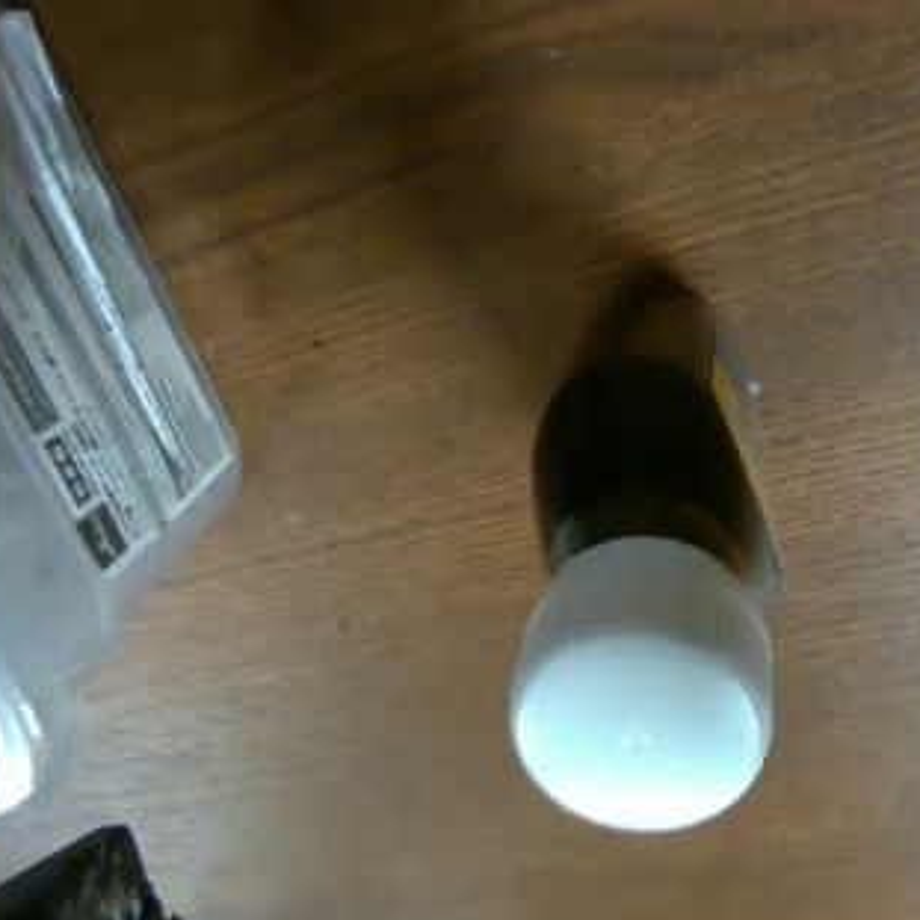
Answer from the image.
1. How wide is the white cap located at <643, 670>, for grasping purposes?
roughly 2.9 centimetres
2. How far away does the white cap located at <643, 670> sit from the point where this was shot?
roughly 10.3 centimetres
